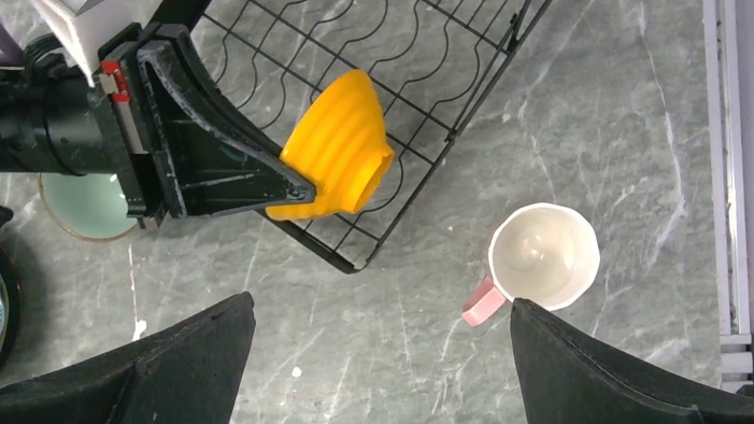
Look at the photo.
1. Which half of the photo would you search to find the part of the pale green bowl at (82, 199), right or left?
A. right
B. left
B. left
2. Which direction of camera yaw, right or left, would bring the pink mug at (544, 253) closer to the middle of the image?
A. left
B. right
B. right
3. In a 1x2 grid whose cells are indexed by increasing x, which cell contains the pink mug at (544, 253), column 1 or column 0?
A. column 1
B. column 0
A. column 1
